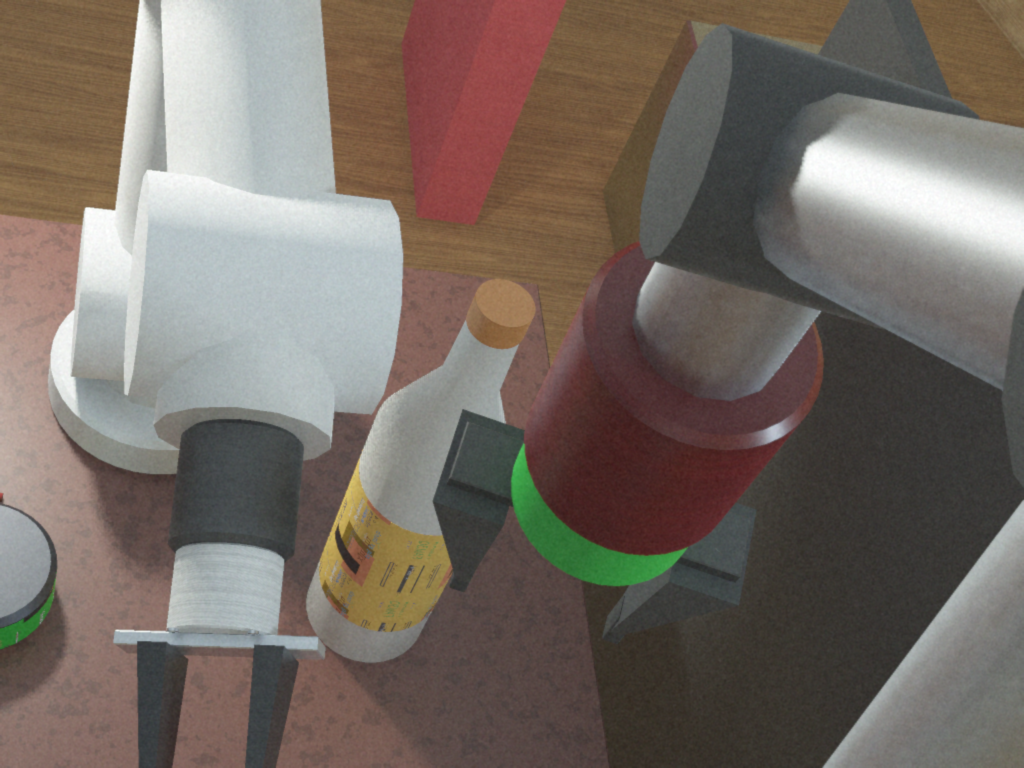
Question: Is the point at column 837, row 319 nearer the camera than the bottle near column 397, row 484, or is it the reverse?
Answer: the bottle near column 397, row 484

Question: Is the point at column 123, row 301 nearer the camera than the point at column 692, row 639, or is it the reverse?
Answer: the point at column 123, row 301

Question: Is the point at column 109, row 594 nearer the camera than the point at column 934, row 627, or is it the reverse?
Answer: the point at column 934, row 627

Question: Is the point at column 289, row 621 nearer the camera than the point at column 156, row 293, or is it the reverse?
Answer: the point at column 156, row 293

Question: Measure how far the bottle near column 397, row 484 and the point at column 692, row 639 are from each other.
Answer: 40.9 cm

